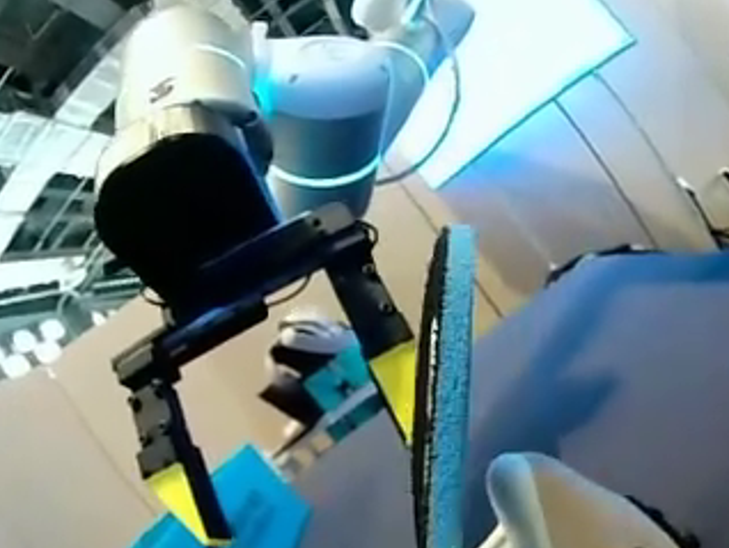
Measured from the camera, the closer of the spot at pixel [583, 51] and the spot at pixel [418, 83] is the spot at pixel [418, 83].
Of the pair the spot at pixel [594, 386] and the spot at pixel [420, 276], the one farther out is the spot at pixel [420, 276].
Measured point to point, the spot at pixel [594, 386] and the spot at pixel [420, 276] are 73.4 inches apart.
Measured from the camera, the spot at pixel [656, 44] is 71.8 inches away.
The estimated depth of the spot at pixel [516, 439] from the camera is 16.1 inches.
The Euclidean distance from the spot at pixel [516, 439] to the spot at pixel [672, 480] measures 8.1 inches.
